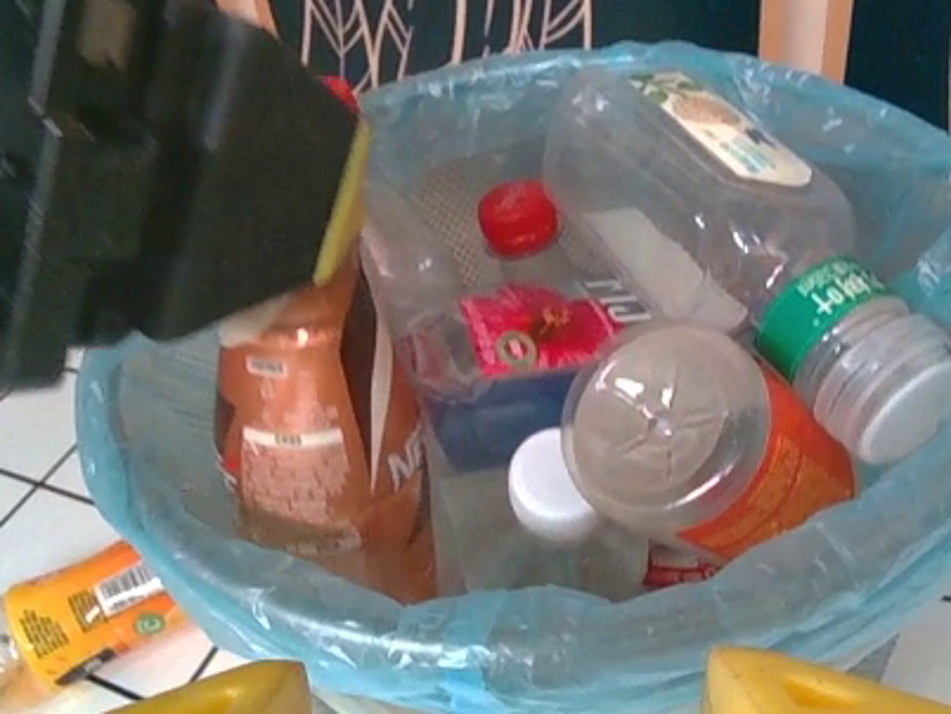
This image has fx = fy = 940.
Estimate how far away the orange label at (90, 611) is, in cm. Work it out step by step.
True size ≈ 5.2 cm
Edges: (67, 568), (114, 656)
Apparent size = √((114 - 67)² + (656 - 568)²) = 100 px
Depth = focal length · true size / apparent size = 940 · 5.2 / 100 = 48.9 cm
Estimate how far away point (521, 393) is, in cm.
29.1
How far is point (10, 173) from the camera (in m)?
0.135
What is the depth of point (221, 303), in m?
0.176
